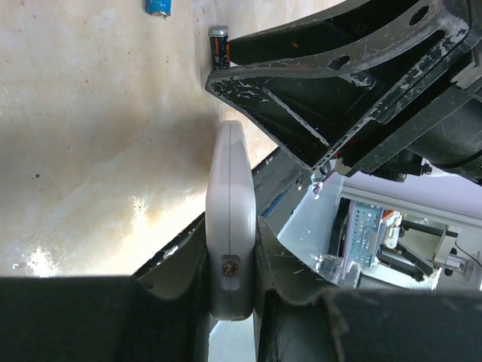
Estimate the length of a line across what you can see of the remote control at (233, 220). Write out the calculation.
Physical size ≈ 1.7 cm
Endpoints: (205, 220), (256, 220)
Size in the image = 256 − 205 = 51 px
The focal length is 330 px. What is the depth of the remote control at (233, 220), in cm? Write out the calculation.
Depth = focal length × physical size / size in the image = 330 × 1.7 / 51 = 11.0 cm
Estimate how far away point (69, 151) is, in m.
0.126
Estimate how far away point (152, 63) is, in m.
0.153
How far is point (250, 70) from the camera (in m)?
0.167
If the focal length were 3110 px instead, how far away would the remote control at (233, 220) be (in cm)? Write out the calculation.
Depth = focal length × physical size / size in the image = 3110 × 1.7 / 51 = 103.7 cm
